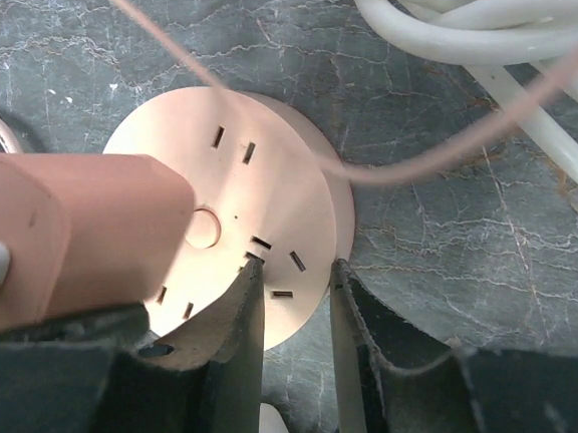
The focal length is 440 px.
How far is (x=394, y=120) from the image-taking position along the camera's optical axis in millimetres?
157

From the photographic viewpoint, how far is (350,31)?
0.514ft

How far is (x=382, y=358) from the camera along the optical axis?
0.220 feet

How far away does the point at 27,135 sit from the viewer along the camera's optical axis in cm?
21.8

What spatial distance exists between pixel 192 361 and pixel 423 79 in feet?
0.413

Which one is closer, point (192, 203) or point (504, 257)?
point (192, 203)

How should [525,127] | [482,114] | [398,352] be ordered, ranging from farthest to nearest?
[482,114] > [525,127] > [398,352]

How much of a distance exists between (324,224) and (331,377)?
0.079 meters

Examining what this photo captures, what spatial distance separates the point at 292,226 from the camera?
14.5cm

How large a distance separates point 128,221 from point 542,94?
0.122 metres

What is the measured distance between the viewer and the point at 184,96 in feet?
0.496

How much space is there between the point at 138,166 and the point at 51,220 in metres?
0.031

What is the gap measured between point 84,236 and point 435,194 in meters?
0.118

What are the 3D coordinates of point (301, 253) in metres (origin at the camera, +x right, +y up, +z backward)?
(0.004, -0.012, -0.146)

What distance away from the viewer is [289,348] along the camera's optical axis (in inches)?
7.41

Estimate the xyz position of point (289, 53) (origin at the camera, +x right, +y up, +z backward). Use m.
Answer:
(0.000, 0.062, -0.166)

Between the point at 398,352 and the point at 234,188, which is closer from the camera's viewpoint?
the point at 398,352

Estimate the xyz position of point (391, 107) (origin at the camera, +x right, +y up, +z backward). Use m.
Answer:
(0.038, 0.040, -0.156)

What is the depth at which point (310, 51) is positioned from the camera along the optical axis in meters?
0.163

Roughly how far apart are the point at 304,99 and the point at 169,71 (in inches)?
2.42

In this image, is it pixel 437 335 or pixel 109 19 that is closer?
pixel 437 335

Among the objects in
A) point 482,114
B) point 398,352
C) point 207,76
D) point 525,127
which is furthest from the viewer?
point 207,76

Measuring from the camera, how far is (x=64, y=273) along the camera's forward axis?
86 mm
